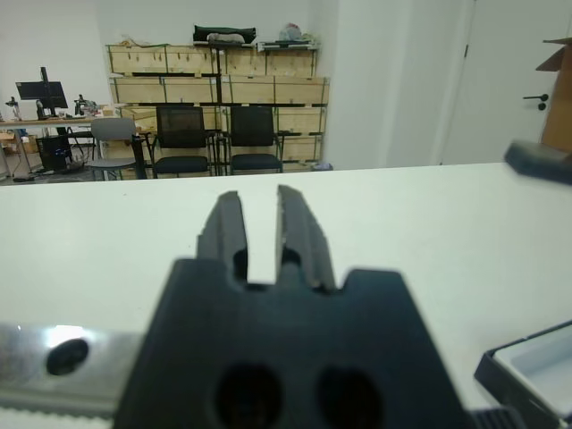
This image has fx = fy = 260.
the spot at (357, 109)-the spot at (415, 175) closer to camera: The spot at (415, 175)
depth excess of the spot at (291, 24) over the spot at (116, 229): 2.43 metres
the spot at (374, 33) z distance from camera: 2.24 metres
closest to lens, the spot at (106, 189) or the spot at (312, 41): The spot at (106, 189)
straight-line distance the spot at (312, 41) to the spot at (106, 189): 2.92 metres
